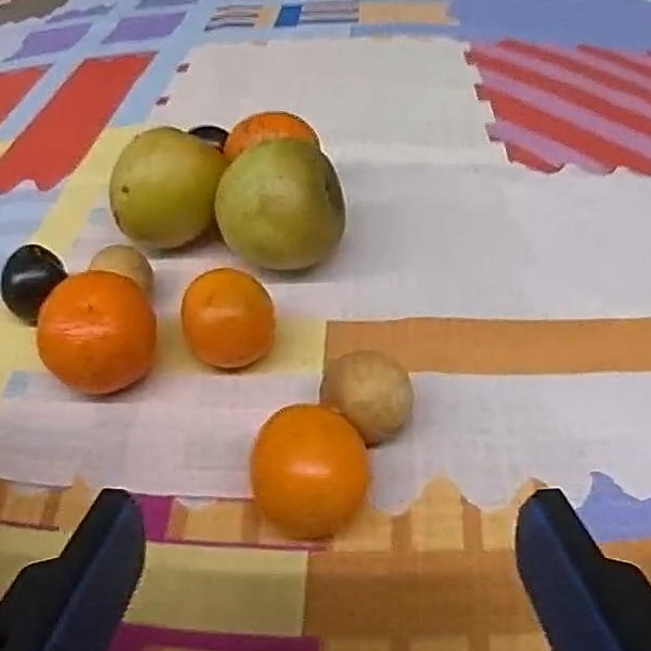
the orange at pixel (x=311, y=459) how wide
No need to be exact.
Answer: 3 cm
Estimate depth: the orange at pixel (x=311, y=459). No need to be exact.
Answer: 16 cm
